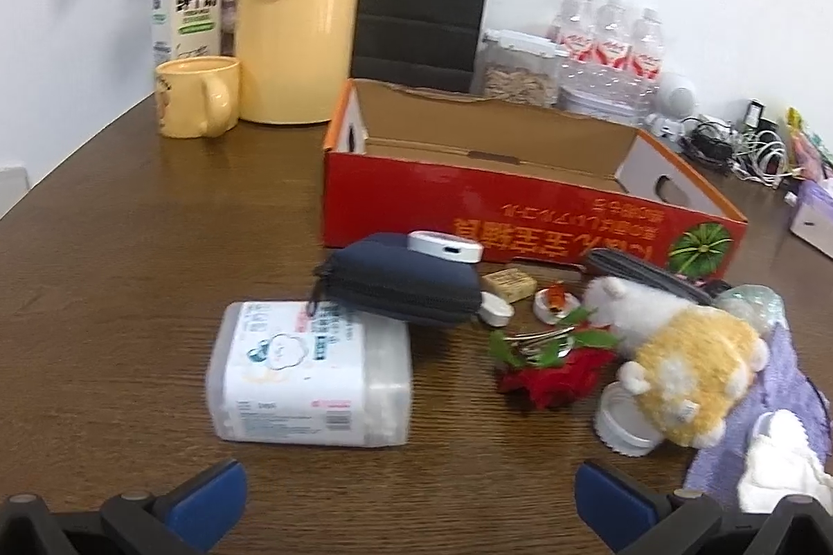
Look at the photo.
est. distance the white label at pixel column 294, row 385 to the red cardboard box at pixel column 544, row 185	0.216 m
est. distance the dark navy pouch at pixel column 374, row 275 to the red artificial flower at pixel column 552, row 387	0.099 m
farther item, the dark navy pouch vs the red cardboard box	The red cardboard box
